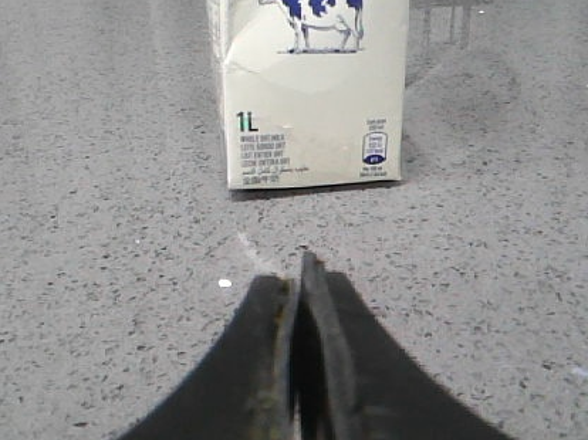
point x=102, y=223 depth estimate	27.7 cm
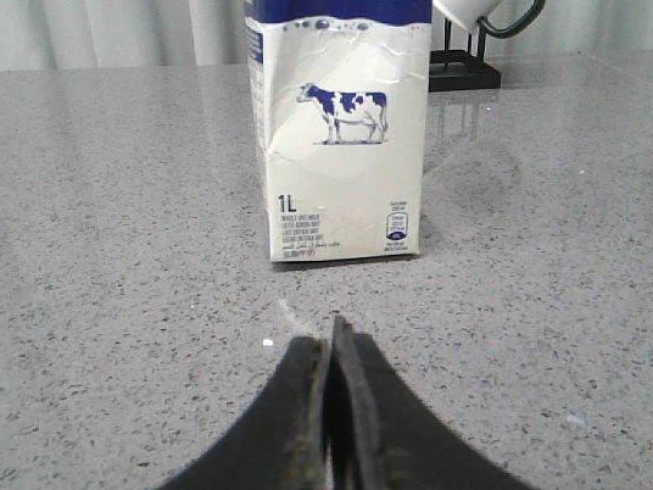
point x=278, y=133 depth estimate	25.5 cm
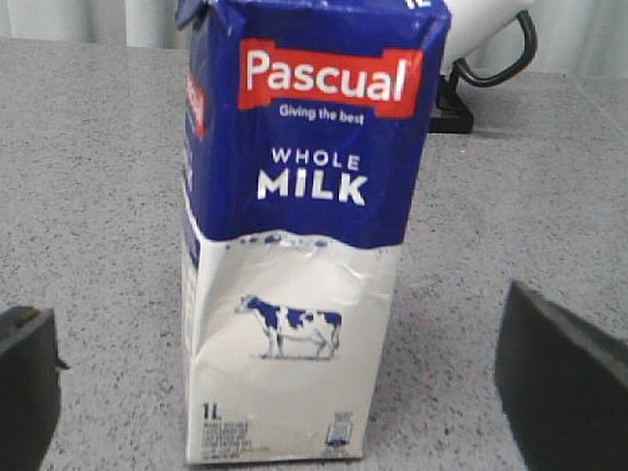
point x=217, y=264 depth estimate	21.7 cm
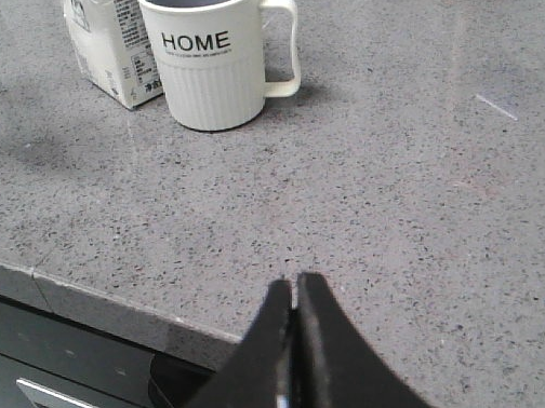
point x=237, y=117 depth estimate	38.7 cm
